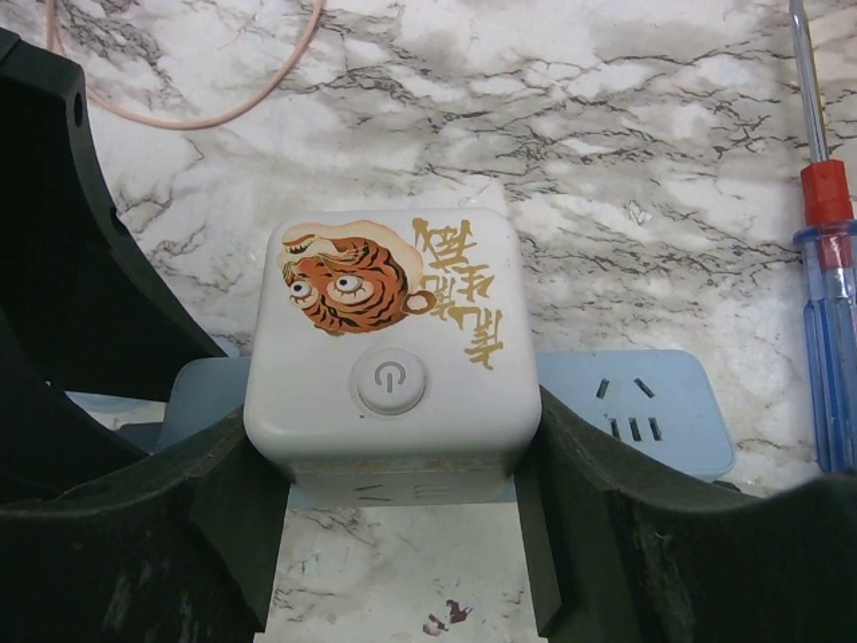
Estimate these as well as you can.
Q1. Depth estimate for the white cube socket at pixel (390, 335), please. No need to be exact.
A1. 0.10 meters

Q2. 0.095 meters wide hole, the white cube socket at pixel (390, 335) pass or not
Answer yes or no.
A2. yes

